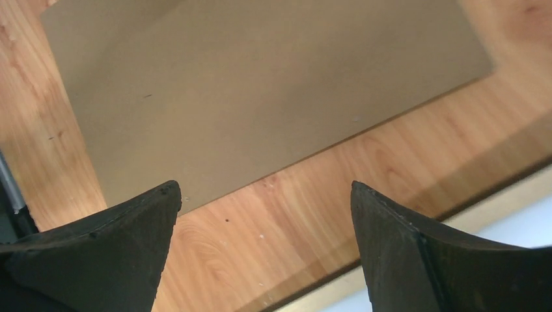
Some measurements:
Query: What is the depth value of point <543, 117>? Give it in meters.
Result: Approximately 0.231 m.
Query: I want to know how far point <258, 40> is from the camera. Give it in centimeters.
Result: Approximately 29.1 cm.
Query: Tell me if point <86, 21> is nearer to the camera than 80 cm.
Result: Yep.
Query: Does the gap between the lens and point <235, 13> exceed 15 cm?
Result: Yep.
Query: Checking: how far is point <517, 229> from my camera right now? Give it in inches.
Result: Approximately 7.5 in.
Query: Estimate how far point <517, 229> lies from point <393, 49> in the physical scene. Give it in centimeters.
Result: Approximately 17.5 cm.
